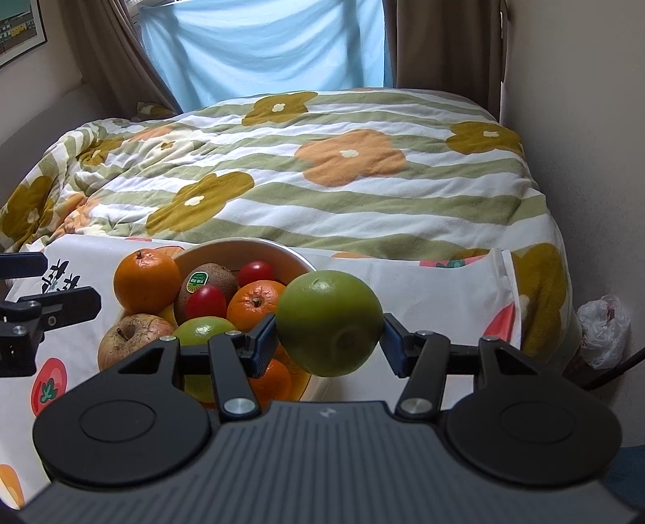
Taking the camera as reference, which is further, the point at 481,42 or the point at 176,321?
the point at 481,42

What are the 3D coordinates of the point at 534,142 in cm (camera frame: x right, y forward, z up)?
(70.8, 79.5, 35.6)

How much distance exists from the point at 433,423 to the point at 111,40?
6.384ft

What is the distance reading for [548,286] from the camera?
389 mm

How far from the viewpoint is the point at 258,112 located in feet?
3.430

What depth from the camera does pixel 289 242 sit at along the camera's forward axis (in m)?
0.566

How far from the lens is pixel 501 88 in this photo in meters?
0.970

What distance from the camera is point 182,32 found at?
114.6 cm

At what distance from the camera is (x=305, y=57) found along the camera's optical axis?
1.245m

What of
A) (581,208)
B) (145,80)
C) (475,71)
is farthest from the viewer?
(145,80)

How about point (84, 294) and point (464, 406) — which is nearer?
point (464, 406)

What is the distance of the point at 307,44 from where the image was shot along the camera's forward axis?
3.922 ft

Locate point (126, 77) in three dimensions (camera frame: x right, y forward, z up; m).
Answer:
(-1.171, 1.257, 0.995)

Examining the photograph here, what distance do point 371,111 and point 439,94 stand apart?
362 millimetres

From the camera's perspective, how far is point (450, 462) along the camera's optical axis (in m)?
0.039

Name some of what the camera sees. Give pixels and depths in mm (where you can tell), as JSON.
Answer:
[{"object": "plastic bag", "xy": [602, 329]}, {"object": "bowl", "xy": [282, 252], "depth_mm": 249}]

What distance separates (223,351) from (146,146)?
120.1cm

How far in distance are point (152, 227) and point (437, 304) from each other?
27.21 inches
